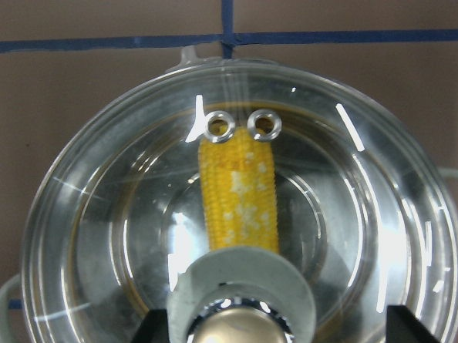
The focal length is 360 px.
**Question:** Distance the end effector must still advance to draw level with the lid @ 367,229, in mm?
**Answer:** 119 mm

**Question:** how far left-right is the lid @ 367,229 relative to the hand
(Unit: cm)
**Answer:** right: 8.0 cm

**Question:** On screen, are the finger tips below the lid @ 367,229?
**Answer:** yes

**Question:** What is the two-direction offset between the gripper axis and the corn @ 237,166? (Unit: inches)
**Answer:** left: 0.8 in, up: 2.4 in

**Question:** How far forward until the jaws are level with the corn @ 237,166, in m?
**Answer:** 0.077 m

